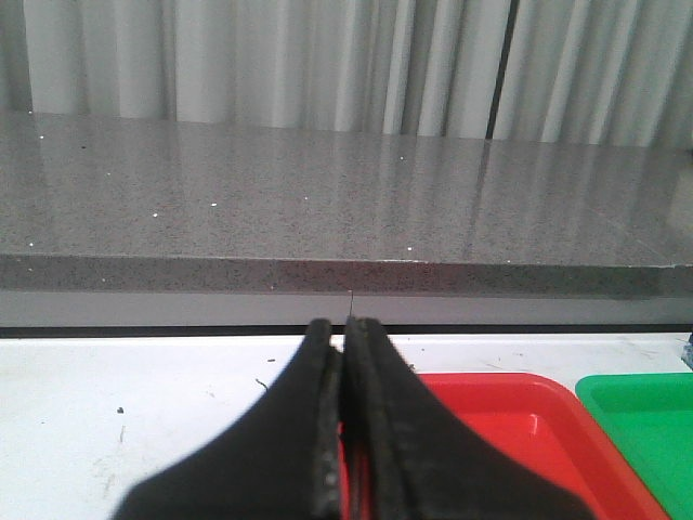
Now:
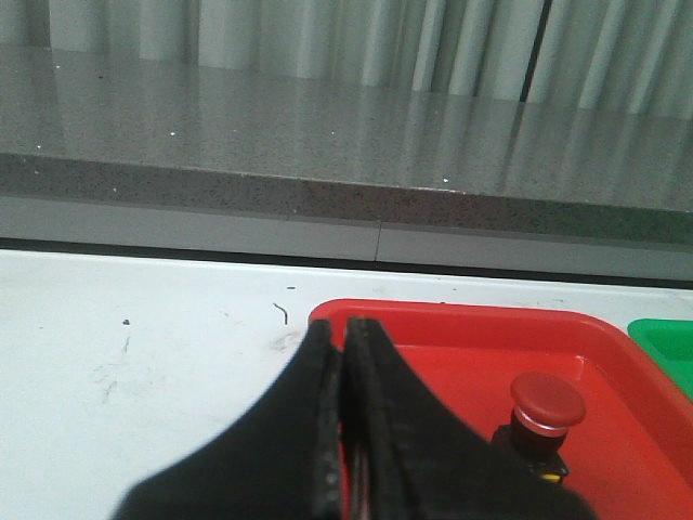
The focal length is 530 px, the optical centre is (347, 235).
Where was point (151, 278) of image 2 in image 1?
[140, 361]
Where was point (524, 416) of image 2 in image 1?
hidden
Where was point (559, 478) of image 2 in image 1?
out of view
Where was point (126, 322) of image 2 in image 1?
[120, 410]
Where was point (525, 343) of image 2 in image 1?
[485, 406]
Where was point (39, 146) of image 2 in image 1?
[31, 244]
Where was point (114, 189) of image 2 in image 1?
[103, 279]
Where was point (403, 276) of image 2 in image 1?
hidden
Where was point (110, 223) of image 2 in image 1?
[101, 309]
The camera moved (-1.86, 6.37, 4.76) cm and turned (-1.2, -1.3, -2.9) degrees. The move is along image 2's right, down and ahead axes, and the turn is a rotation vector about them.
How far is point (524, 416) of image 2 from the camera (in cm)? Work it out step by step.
In image 1: hidden, so can't triangulate
Depth by eye ≈ 27.6 cm
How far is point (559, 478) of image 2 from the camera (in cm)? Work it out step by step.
In image 1: out of view, so can't triangulate
Depth by eye ≈ 28.4 cm
